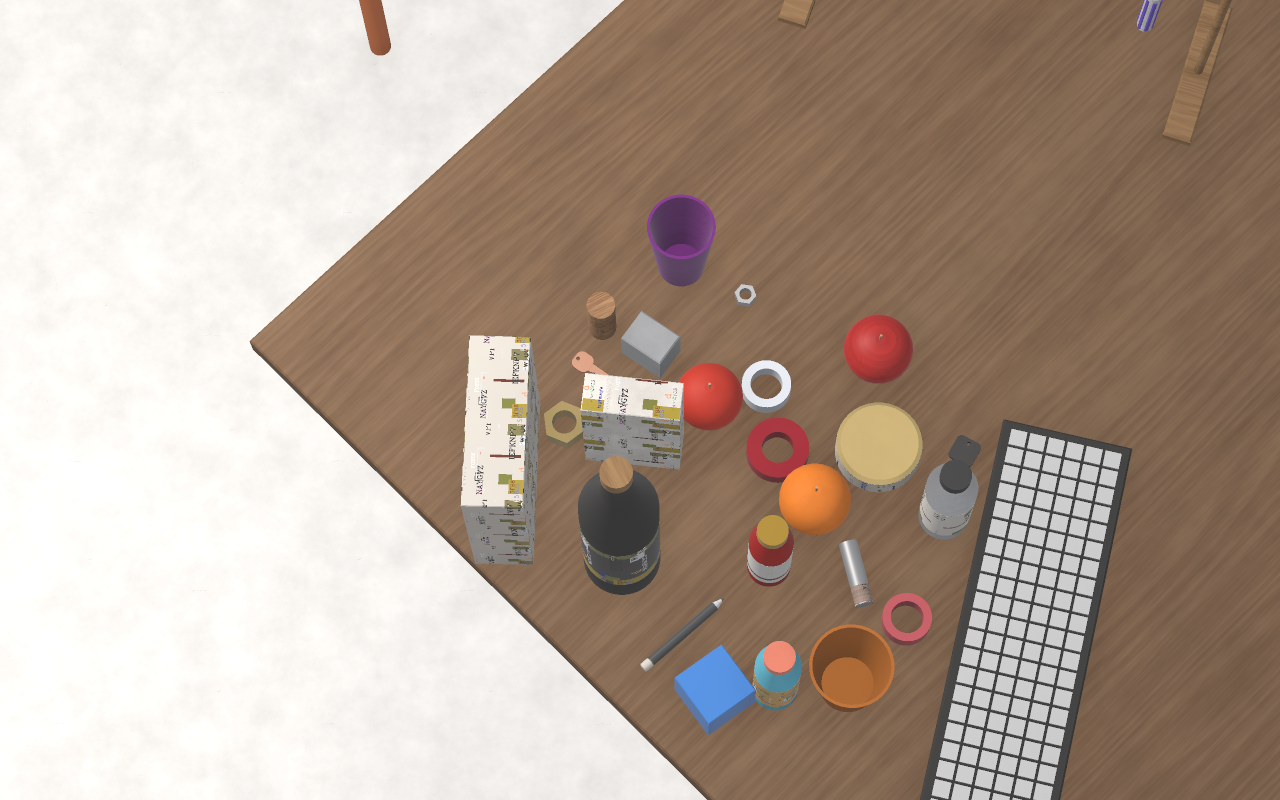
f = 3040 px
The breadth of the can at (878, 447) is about 0.08 m.
